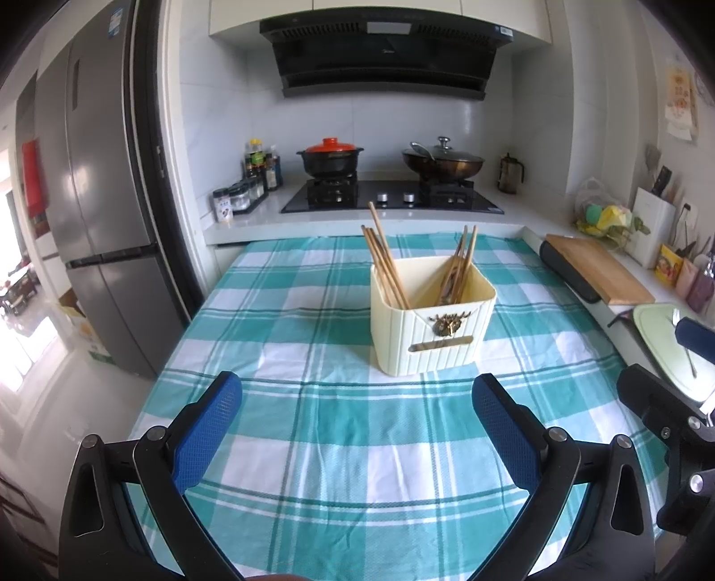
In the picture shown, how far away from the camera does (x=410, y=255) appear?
2.262 ft

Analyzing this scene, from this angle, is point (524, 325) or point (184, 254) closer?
point (524, 325)

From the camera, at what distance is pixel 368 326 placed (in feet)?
1.565

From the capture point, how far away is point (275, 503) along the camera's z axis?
0.768 feet

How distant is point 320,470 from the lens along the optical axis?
0.894 ft

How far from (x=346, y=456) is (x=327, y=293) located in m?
0.341

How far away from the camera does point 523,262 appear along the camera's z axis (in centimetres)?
64.5

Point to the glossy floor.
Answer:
(40,357)

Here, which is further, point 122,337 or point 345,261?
point 122,337

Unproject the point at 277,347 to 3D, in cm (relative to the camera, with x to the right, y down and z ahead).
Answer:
(-12.9, 8.5, 44.0)

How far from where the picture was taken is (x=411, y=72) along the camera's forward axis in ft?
2.743

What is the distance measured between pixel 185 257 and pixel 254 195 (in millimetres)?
356

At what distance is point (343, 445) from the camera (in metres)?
0.301

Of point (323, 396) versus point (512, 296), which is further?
point (512, 296)

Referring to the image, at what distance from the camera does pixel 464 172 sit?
33.21 inches

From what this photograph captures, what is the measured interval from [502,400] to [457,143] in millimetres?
1328

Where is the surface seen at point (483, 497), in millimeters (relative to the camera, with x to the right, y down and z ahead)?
(145, 228, 226)

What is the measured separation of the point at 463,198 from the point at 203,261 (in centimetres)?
92.8
